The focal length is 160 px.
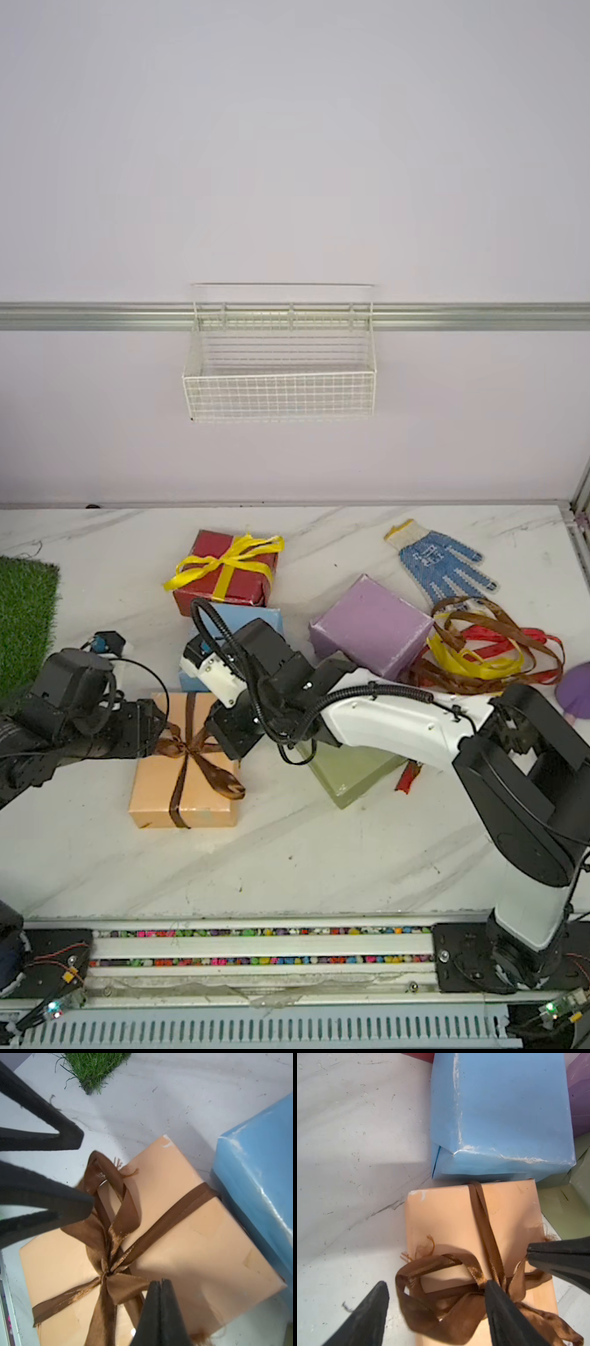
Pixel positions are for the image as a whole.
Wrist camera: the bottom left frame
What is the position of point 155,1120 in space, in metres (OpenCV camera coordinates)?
(0.013, -0.098, 0.217)

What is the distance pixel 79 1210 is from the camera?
0.287ft

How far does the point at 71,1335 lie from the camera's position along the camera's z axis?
12.3 centimetres

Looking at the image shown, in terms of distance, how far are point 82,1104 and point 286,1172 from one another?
11.31 inches

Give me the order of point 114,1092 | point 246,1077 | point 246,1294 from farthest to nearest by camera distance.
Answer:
point 114,1092
point 246,1077
point 246,1294

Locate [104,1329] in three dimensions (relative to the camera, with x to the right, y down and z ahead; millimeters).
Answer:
(-26, 76, 108)

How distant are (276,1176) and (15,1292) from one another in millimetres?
314

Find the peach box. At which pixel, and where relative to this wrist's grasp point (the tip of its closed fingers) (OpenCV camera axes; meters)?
[193,1243], offset (0.024, -0.022, 0.012)

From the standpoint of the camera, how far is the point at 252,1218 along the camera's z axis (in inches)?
4.47

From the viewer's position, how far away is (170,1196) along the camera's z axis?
12.0 centimetres

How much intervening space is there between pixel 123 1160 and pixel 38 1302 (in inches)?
6.29

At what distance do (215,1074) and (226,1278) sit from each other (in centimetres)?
22.3

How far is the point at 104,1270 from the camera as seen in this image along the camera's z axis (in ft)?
0.383

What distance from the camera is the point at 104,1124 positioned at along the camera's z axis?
246 millimetres

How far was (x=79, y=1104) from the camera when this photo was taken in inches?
10.74

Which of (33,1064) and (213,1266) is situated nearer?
(213,1266)

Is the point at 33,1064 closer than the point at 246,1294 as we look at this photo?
No

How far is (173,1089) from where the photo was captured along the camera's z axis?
0.217 meters
